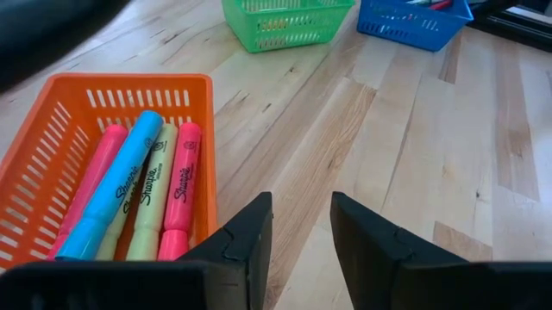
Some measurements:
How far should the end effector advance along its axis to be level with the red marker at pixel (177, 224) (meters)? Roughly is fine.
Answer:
approximately 0.06m
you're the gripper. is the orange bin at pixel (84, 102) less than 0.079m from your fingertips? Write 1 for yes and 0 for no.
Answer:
0
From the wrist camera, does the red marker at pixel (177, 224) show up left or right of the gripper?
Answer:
left
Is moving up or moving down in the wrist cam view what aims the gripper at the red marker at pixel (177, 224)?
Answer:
down
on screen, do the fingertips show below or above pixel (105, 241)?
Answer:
above
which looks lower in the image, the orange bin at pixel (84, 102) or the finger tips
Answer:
the finger tips
